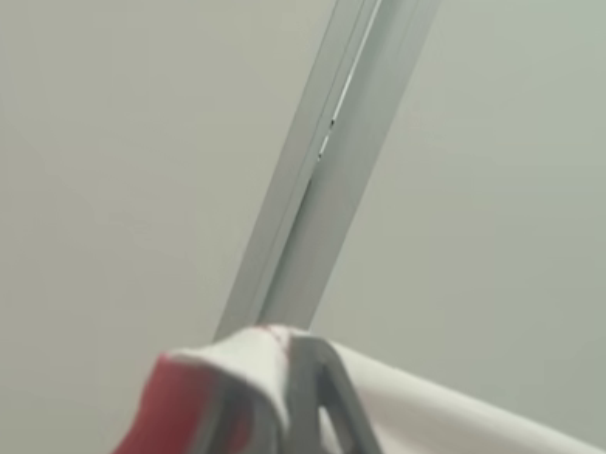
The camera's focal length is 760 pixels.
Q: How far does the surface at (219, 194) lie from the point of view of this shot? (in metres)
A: 0.540 m.
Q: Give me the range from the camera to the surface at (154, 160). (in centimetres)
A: 50.8 cm.
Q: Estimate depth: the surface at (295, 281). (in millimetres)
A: 594 mm.
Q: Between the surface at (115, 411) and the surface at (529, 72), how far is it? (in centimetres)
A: 42.7 cm.
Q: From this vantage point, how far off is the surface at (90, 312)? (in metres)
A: 0.510 m.
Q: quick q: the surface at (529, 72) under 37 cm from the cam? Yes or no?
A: No.
